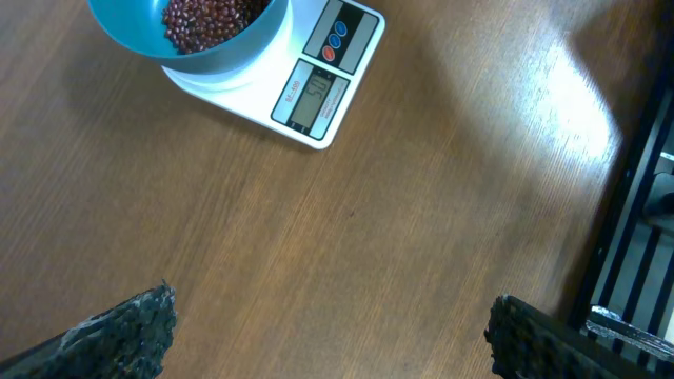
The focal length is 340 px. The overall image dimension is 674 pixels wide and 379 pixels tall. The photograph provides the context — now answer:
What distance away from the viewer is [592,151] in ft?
1.054

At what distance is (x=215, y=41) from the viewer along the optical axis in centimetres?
31.8

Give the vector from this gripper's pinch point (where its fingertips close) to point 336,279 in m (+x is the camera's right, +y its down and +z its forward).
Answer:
(0.000, 0.050, 0.224)

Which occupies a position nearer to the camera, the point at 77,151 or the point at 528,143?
the point at 528,143

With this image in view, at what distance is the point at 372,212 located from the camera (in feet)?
1.075

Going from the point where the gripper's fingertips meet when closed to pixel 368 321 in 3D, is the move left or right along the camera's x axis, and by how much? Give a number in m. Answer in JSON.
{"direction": "right", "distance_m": 0.029}

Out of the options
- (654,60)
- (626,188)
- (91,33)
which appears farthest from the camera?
(91,33)

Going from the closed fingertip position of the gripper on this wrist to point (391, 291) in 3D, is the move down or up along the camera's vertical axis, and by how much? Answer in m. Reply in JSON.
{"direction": "down", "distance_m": 0.059}

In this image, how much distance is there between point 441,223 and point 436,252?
0.027m

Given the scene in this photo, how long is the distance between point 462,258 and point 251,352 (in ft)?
0.701

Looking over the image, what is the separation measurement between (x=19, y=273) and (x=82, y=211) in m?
0.087

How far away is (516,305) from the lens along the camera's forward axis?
88mm

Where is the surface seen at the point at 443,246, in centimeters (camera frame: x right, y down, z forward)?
(9.9, 5.3, 31.7)

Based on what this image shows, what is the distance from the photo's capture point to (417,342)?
0.306 m

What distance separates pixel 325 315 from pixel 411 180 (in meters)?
0.150

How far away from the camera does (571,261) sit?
0.307m

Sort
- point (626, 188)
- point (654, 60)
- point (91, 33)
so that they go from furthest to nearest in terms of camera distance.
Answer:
point (91, 33)
point (654, 60)
point (626, 188)

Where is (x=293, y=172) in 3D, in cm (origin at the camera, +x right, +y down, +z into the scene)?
(-4.4, -1.8, 34.0)

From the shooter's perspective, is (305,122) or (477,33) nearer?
(305,122)

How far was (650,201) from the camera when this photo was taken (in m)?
0.287

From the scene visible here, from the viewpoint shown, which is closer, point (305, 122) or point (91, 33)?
point (305, 122)

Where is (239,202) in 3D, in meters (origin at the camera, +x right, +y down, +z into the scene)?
(-0.097, 0.012, 0.338)

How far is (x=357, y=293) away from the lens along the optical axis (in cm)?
31.6

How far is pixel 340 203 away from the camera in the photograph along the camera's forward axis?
0.331 meters

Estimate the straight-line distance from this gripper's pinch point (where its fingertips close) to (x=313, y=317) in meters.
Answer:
0.237

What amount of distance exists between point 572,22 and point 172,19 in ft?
1.310

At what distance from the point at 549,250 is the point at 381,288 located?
157 mm
